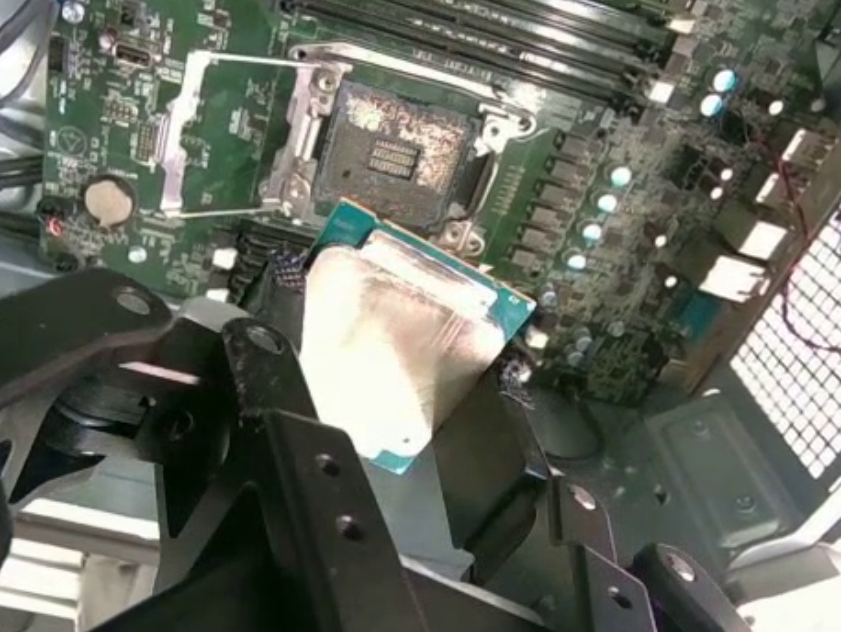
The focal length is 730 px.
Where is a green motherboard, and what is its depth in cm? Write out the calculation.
Pixel: (529, 107)
Edges: (46, 177), (750, 177)
Span in the image = 750 - 46 = 704 px
Physical span ≈ 29.7 cm
Distance = focal length · physical span / span in the image = 730 · 29.7 / 704 = 30.8 cm
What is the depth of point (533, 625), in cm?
8.9
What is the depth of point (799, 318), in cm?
28.1
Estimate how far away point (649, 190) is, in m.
0.309
